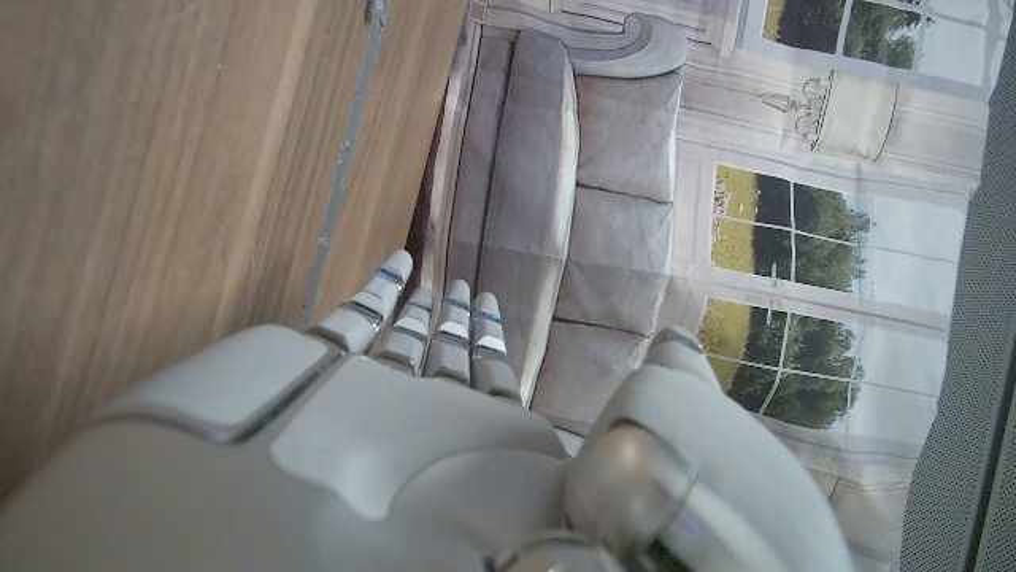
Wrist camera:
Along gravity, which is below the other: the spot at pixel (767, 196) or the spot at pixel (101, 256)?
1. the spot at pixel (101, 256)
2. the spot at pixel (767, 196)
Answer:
1
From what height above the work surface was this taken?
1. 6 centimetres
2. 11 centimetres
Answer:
2
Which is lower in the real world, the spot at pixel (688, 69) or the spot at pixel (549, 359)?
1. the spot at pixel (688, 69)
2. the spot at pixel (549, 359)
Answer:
2
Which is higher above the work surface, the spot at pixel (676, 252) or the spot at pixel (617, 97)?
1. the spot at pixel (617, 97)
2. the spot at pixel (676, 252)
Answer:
2
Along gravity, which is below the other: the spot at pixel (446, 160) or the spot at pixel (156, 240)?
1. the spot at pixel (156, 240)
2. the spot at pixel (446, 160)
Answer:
1
